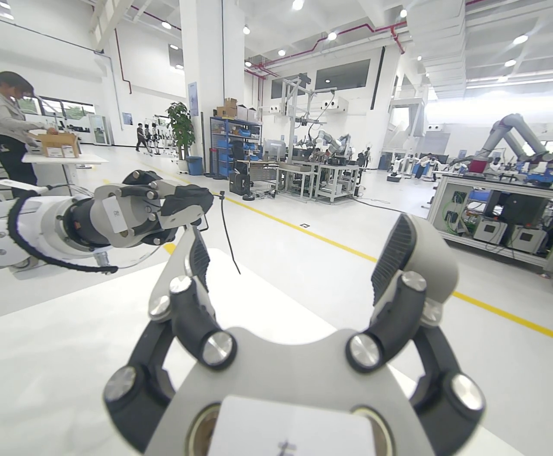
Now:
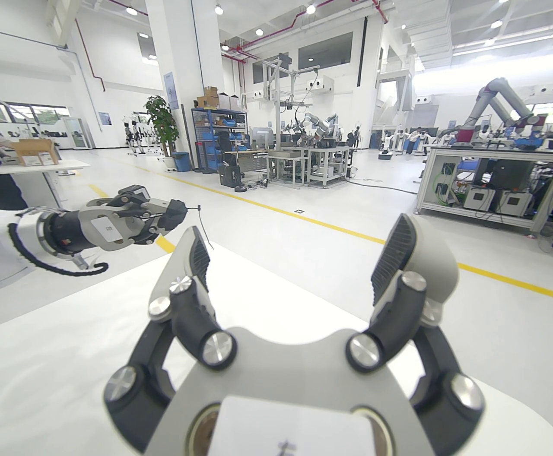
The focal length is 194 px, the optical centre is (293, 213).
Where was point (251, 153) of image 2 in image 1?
[262, 163]
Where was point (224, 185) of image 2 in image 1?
[232, 192]
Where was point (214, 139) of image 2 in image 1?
[228, 147]
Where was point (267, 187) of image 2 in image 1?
[274, 198]
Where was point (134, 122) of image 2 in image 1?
[154, 125]
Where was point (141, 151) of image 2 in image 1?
[157, 152]
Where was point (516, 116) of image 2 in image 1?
[531, 152]
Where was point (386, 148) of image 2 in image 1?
[395, 171]
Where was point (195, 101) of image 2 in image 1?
[214, 110]
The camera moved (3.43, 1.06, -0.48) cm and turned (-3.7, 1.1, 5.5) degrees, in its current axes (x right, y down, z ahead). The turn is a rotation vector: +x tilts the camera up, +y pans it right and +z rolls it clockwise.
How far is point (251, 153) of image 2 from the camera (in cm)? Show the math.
Match in image 1: (262, 163)
Lens distortion: small
With the camera's turn undone = (262, 163) rotated by (3.7, -1.1, -5.5) degrees = (252, 153)
Shift in x = 252 - 251 = 1 px, too small to triangulate
Depth ~ 430.6 cm
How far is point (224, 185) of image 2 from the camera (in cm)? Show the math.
Match in image 1: (232, 192)
Lens distortion: small
With the camera's turn undone = (232, 192) rotated by (3.7, -1.1, -5.5) degrees = (225, 185)
Shift in x = 225 - 224 = 1 px, too small to triangulate
Depth ~ 421.4 cm
